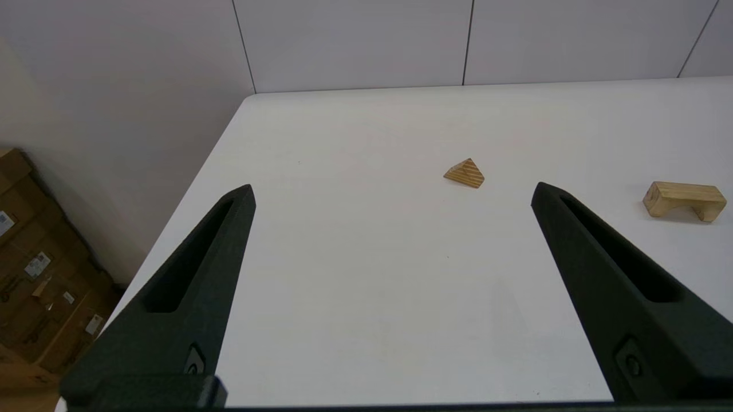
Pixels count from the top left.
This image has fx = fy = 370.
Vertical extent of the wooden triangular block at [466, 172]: 16 millimeters.
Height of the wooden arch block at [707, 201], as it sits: 38 millimeters.
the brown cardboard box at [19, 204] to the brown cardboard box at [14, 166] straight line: 91 millimeters.
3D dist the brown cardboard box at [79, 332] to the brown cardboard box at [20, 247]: 343 millimeters.
